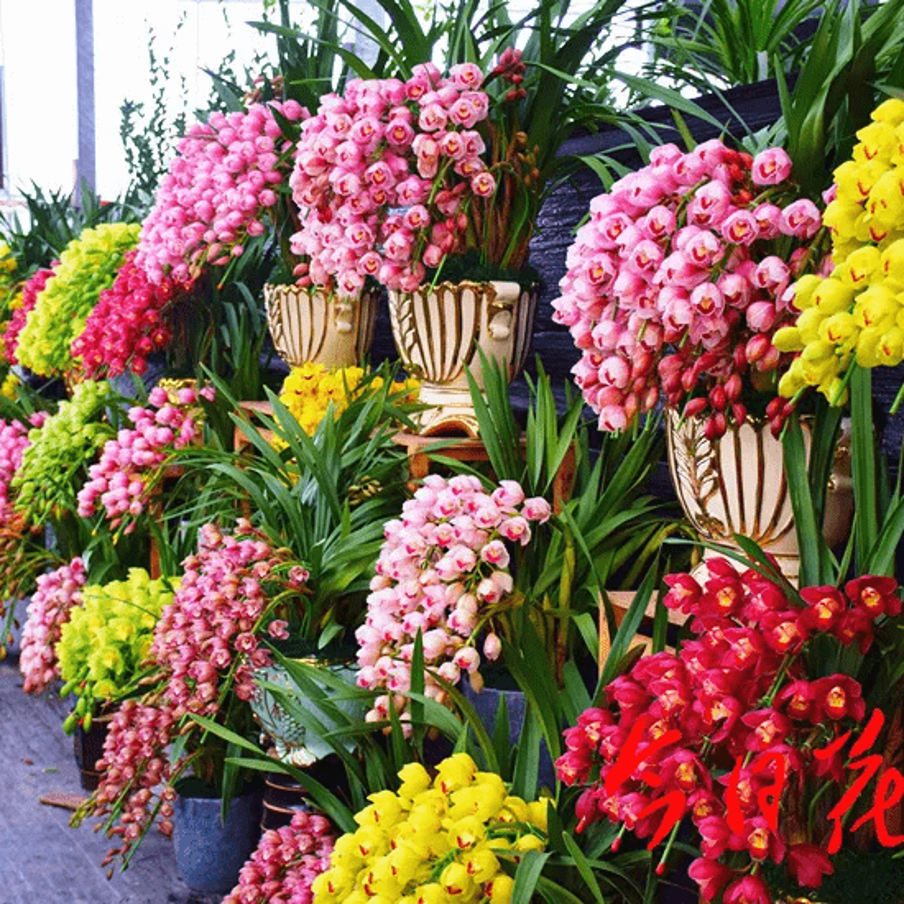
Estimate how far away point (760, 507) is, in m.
1.469
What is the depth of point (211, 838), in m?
2.410
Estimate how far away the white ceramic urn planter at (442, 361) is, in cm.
210.0
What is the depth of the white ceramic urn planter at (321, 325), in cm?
256.8
